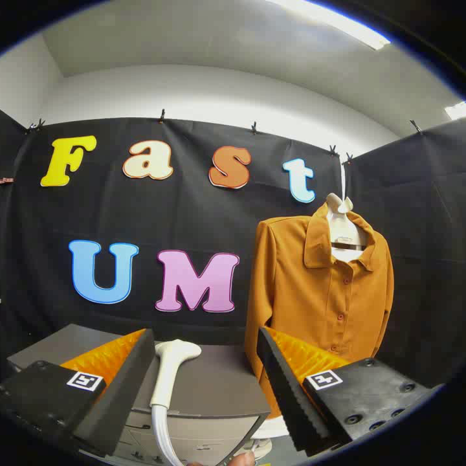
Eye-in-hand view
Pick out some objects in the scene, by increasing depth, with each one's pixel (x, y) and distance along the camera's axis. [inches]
- orange shirt: [298, 289]; 15.8 in
- white clothes hanger: [348, 240]; 17.1 in
- yellow letter F: [67, 152]; 30.3 in
- blue letter U: [84, 252]; 31.2 in
- beige letter A: [151, 158]; 35.0 in
- pink letter M: [216, 277]; 35.7 in
- black curtain: [183, 210]; 35.9 in

